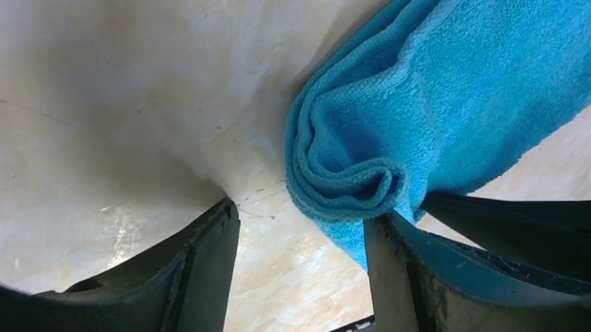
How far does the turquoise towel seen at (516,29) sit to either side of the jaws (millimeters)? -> right 83
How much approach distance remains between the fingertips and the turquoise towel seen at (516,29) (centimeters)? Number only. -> 5.5
